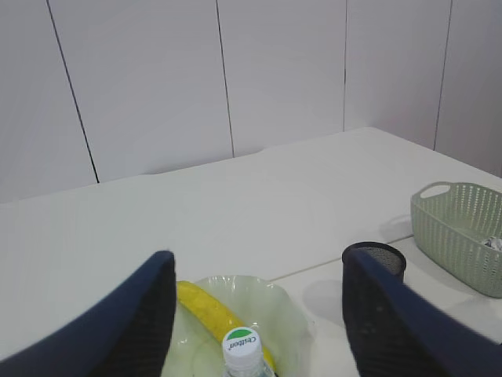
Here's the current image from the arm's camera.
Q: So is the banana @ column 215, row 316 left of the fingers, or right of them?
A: Left.
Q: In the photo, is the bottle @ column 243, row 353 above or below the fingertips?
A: Below.
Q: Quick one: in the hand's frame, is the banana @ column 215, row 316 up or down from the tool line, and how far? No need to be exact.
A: Down: 30cm.
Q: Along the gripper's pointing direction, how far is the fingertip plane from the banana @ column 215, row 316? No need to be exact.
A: Approximately 33cm.
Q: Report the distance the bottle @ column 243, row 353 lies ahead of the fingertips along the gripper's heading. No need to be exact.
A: Approximately 14cm.
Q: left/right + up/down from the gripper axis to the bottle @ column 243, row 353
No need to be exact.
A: Left: 1cm, down: 17cm.
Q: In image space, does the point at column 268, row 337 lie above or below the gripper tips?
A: Below.
